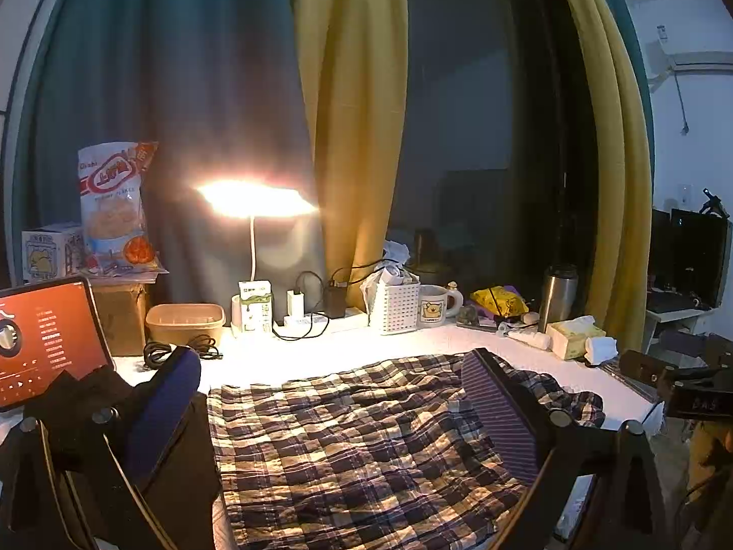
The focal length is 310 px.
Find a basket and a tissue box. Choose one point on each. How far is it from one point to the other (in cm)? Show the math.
Basket: at (394, 314), depth ≈ 67.9 cm
Tissue box: at (568, 337), depth ≈ 47.7 cm
Offset across the image ≈ 33.9 cm
Depth offset = 67.9 − 47.7 = 20.2 cm
Total distance = √(offset across the image² + depth offset²) = √(33.9² + 20.2²) = 39.5 cm
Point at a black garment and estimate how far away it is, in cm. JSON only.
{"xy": [181, 492], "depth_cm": 22.7}
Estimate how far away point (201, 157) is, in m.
0.58
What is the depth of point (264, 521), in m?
0.20
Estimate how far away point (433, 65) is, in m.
0.97
